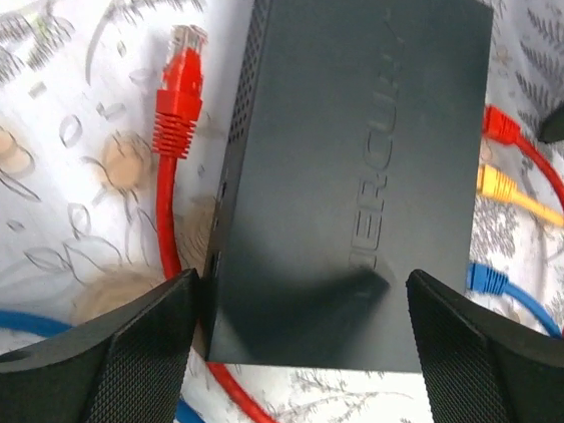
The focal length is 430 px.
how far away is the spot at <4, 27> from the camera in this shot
14.0 centimetres
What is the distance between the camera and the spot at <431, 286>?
12.2 centimetres
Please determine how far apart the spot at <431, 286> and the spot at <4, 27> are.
15.3 centimetres
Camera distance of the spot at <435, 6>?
17.0 centimetres
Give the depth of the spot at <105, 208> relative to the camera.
14.9 centimetres
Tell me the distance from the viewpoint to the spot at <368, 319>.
15.0 centimetres
